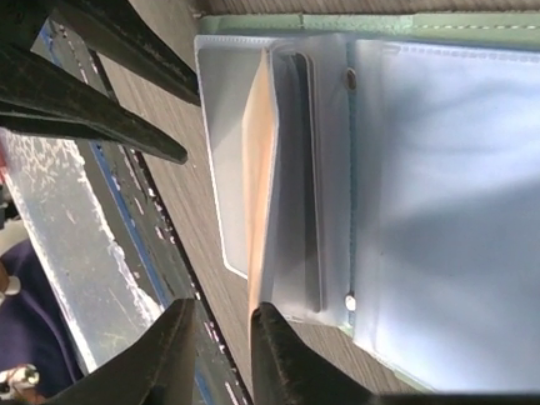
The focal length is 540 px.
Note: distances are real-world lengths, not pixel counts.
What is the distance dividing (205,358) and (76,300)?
0.364 meters

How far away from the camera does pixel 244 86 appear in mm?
179

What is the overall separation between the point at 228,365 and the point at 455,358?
0.624 ft

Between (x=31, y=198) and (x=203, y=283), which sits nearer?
(x=203, y=283)

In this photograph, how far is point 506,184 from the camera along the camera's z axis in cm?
11.9

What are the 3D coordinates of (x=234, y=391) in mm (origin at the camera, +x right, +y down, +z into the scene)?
(-22, 116, 321)

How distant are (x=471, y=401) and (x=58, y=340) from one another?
115.8 cm

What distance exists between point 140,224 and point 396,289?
0.232 metres

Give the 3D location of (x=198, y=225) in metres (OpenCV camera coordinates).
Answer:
(-0.037, 0.012, 0.278)

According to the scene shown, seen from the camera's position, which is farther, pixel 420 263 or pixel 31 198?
pixel 31 198

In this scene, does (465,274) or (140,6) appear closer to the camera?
(465,274)

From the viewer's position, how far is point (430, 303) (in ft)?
0.484

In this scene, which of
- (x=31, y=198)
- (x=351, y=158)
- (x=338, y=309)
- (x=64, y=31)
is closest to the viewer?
(x=351, y=158)

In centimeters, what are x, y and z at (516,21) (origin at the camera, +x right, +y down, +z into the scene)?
(4.9, -3.6, 11.5)

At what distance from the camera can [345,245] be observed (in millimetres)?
170

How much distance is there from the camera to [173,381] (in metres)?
0.090

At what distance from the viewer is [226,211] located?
0.217 metres

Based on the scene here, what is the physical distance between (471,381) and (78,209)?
1.317ft

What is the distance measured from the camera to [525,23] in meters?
0.114

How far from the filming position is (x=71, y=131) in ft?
0.702

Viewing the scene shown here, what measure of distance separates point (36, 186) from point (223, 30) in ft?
1.561

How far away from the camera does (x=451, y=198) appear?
0.132m

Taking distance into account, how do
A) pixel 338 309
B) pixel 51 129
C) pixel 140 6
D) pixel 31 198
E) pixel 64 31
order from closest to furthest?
pixel 338 309
pixel 51 129
pixel 140 6
pixel 64 31
pixel 31 198
